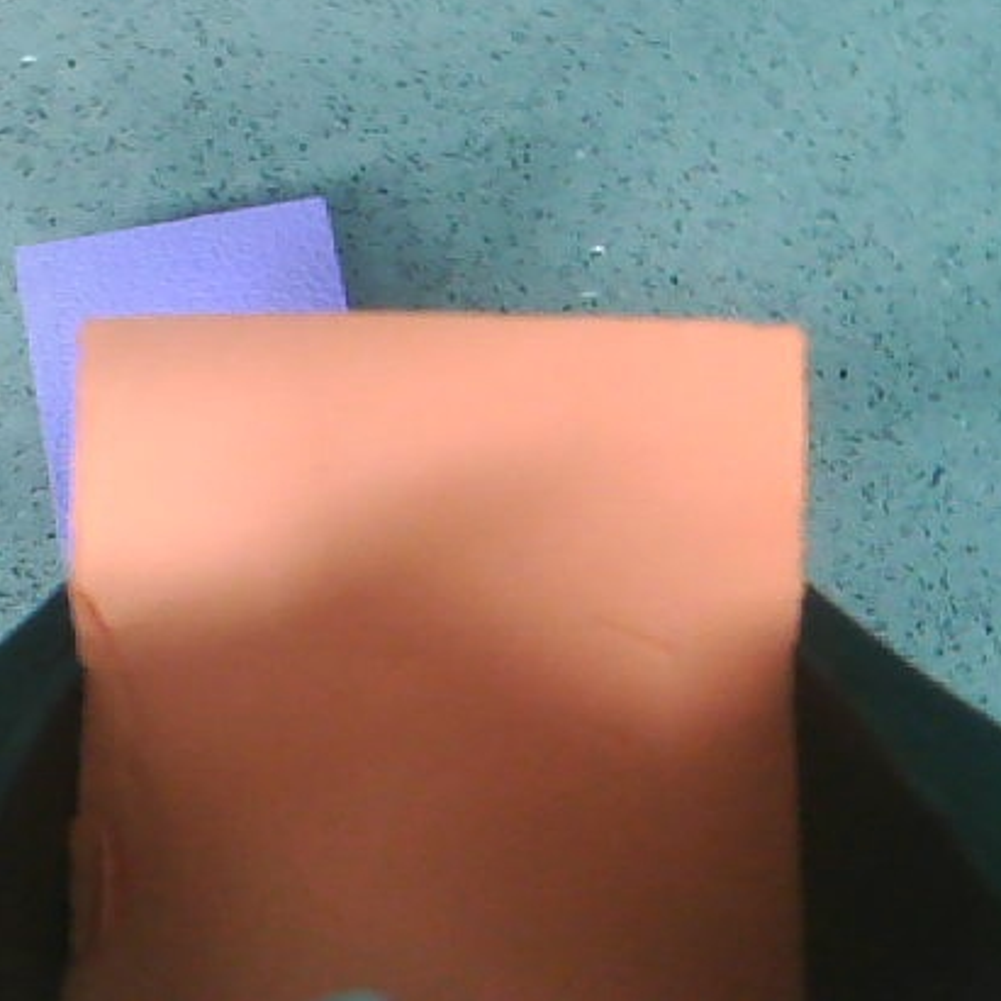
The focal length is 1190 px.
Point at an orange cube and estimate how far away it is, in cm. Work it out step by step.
Position in the image: (439, 593)
Edge pixels: (81, 657), (792, 662)
Apparent span = √((792 − 81)² + (662 − 657)²) = 711 px
Physical span ≈ 5.8 cm
Depth = focal length × physical span ÷ apparent span = 1190 × 5.8 ÷ 711 = 9.7 cm
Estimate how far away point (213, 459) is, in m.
0.098
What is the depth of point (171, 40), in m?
0.300
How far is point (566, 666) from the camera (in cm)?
9.8
